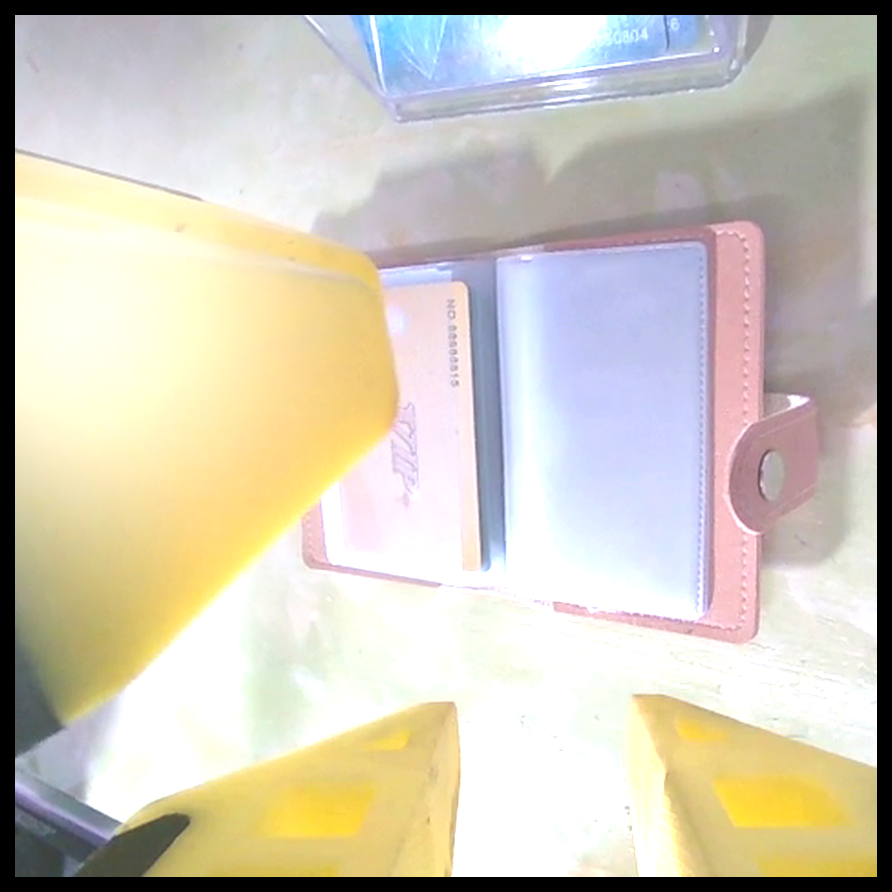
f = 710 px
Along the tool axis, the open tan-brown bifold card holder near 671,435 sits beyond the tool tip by 3.8 inches.
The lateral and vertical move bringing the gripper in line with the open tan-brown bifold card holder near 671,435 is 1.3 inches right and 0.0 inches up.
